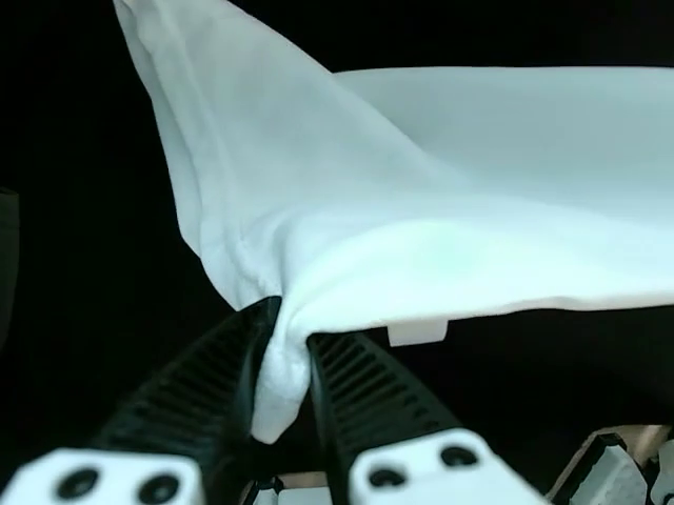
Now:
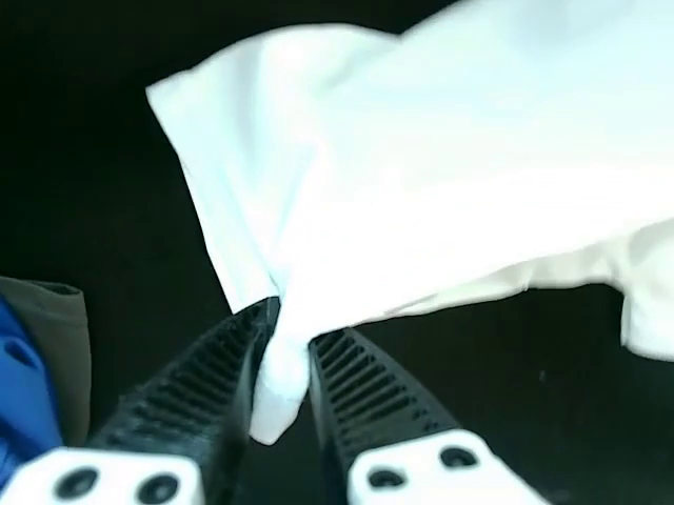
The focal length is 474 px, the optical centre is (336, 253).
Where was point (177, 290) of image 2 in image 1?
[117, 238]
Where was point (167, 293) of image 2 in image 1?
[108, 239]
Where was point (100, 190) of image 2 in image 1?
[67, 140]
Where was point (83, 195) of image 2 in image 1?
[51, 141]
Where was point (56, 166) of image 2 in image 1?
[33, 113]
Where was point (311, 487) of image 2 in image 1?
hidden
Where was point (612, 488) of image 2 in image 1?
hidden
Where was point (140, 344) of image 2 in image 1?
[73, 281]
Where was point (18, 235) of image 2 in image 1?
out of view
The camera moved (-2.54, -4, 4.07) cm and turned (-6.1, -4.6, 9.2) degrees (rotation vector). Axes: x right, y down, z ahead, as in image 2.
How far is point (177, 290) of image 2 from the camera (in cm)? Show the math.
Match in image 1: (117, 238)
Lens distortion: small
Without the rotation = (117, 238) rotated by (6.1, 4.6, -9.2) degrees = (157, 220)
Parallax in y = 220 - 290 = -70 px
Pixels from centre = 220 - 253 = -33 px
Depth = (focal length * move down - pixels from centre * move ahead) / parallax = (474 * (-4) - (-33) * 4.07) / (-70) = (-1896 - (-134.31)) / (-70) = -1761.69 / (-70) = 25.2 cm
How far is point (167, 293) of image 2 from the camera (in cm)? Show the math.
Match in image 1: (108, 239)
Lens distortion: small
Without the rotation = (108, 239) rotated by (6.1, 4.6, -9.2) degrees = (149, 222)
Parallax in y = 222 - 293 = -71 px
Pixels from centre = 222 - 253 = -31 px
Depth = (focal length * move down - pixels from centre * move ahead) / parallax = (474 * (-4) - (-31) * 4.07) / (-71) = (-1896 - (-126.17)) / (-71) = -1769.83 / (-71) = 24.9 cm
